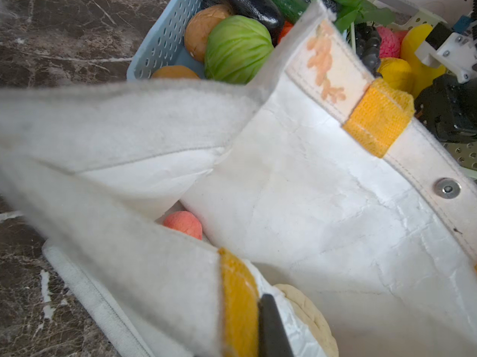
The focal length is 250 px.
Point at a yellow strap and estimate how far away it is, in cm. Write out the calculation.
Position in the image: (238, 280)
Edges: (224, 320), (258, 319)
Span in pixels = √((258 - 224)² + (320 - 319)²) = 34 px
Actual span ≈ 1.0 cm
Depth = focal length · actual span / span in pixels = 250 · 1.0 / 34 = 7.4 cm
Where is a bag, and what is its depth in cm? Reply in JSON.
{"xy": [318, 184], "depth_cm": 21.2}
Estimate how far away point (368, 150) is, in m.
0.166
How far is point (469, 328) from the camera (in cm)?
18.4
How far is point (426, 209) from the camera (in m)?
0.187
